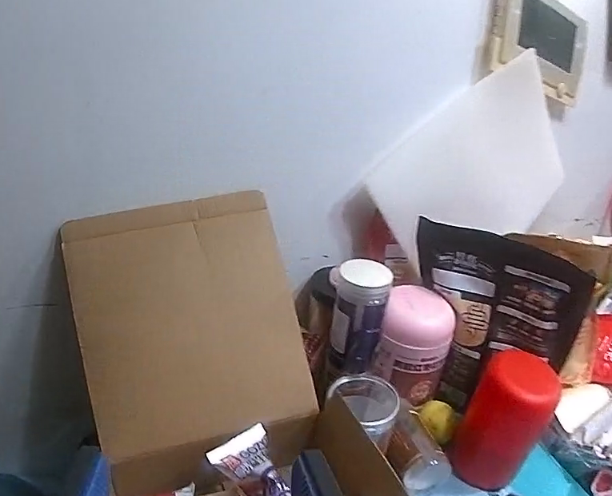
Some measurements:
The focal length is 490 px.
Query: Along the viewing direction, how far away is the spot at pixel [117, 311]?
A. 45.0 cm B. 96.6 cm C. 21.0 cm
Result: A.
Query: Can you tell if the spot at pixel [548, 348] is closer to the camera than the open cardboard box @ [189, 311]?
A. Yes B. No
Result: B.
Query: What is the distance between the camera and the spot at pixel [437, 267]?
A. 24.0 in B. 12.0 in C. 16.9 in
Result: A.
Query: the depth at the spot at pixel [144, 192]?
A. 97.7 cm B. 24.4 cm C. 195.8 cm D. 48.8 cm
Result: D.
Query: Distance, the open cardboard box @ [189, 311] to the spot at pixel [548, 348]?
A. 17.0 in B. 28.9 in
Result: A.
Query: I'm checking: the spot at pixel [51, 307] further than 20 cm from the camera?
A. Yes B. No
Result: A.
